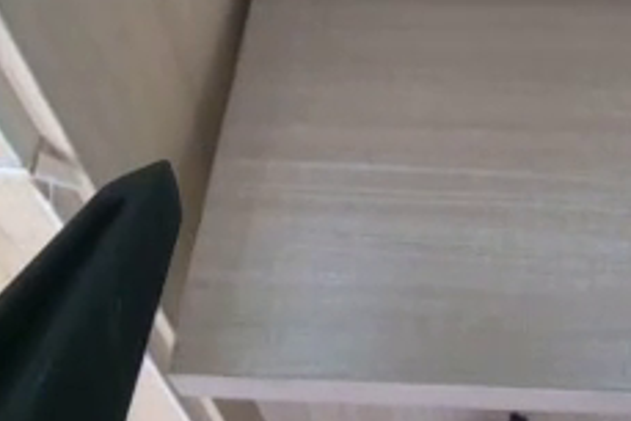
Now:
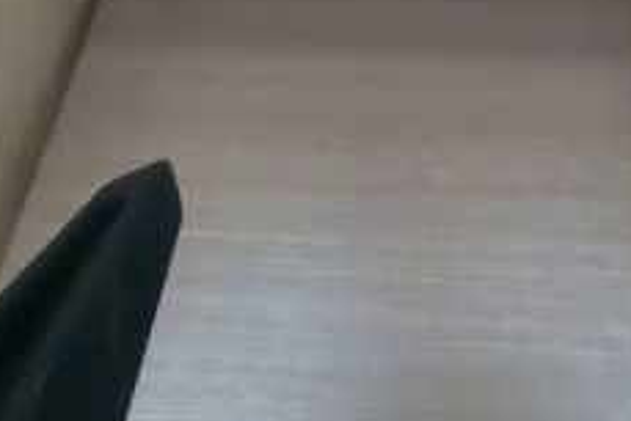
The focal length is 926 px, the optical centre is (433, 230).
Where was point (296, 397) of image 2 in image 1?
[502, 317]
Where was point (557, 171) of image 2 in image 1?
out of view
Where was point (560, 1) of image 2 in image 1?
out of view
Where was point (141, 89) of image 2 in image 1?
[315, 36]
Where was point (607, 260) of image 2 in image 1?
out of view
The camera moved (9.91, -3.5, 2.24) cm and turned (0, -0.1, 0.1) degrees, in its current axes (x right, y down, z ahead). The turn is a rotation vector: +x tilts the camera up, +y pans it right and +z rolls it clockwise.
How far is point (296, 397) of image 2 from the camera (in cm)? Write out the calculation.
Same point in image 1: (502, 317)
Lens distortion: small
Corrected for the turn = (502, 317) rotated by (0, 0.1, -0.1) degrees = (504, 317)
Parallax in x = 504 - 296 = 208 px
Pixels from centre = 504 - 433 = 71 px
Depth = (focal length × move right - pixels from centre × move ahead) / parallax = (926 × 9.91 - 71 × 2.24) / 208 = (9176.66 - 159.04) / 208 = 9017.62 / 208 = 43.4 cm
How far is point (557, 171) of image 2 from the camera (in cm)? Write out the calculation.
Same point in image 1: out of view, so can't triangulate
Depth by eye ≈ 50.4 cm
